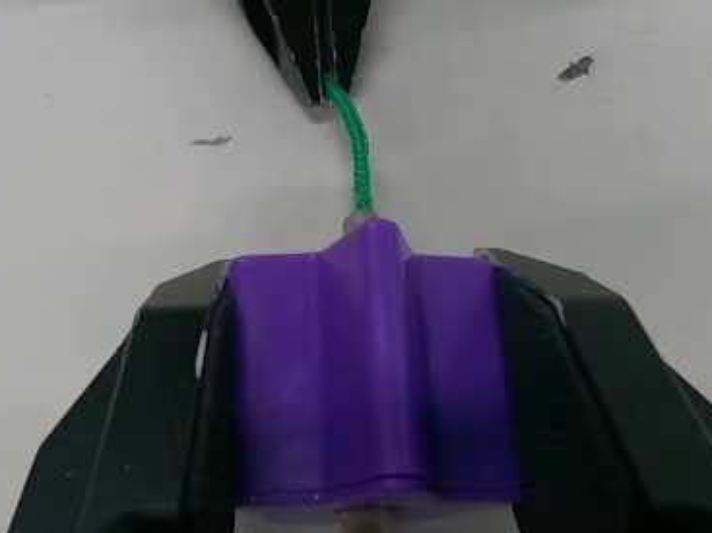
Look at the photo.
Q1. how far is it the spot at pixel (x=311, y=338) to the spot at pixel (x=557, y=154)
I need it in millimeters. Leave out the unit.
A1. 60

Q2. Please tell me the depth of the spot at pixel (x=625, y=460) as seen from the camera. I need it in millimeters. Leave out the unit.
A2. 63

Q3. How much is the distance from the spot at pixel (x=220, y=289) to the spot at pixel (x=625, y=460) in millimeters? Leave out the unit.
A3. 43

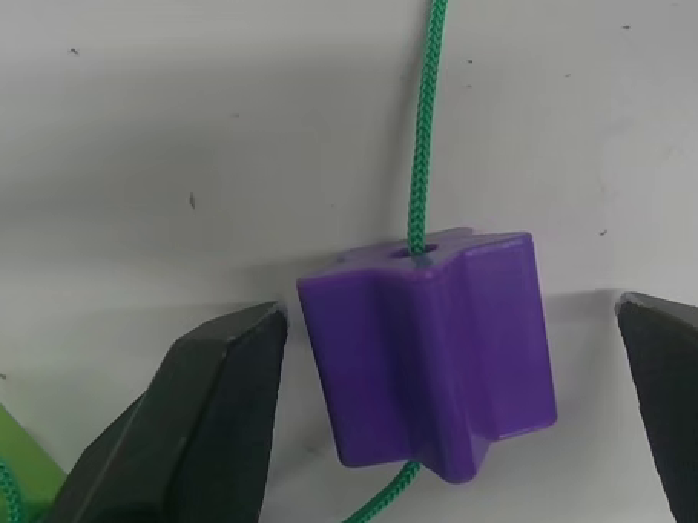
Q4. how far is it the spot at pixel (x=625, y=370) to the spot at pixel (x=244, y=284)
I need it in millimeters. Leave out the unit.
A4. 69

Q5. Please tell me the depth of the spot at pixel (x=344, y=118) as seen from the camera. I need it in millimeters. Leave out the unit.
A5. 102

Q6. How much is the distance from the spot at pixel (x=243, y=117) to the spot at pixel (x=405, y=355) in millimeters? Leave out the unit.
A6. 49

